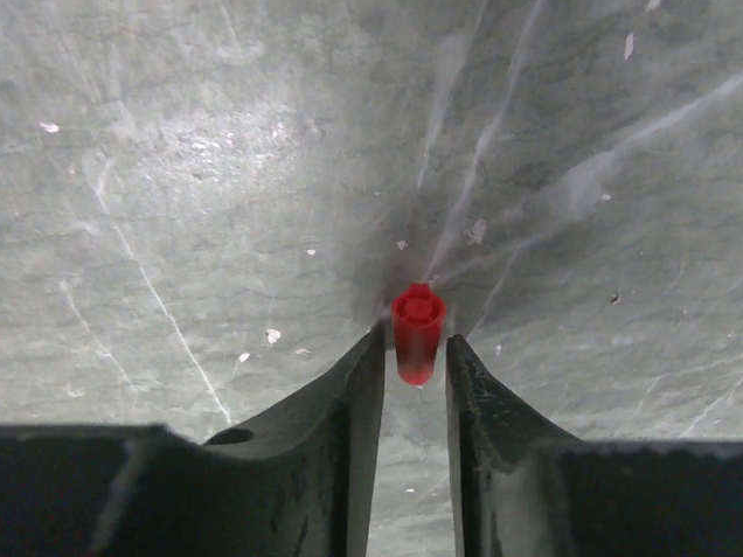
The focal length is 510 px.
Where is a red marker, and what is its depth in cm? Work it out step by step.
Location: (417, 306)
Edges: (394, 329), (439, 338)
Apparent size = √((439 - 394)² + (338 - 329)²) = 46 px
Physical size ≈ 1.2 cm
Distance from the camera = focal length × physical size / apparent size = 510 × 1.2 / 46 = 13.3 cm
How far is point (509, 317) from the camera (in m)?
0.15
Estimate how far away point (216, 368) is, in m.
0.15
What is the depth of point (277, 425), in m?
0.08
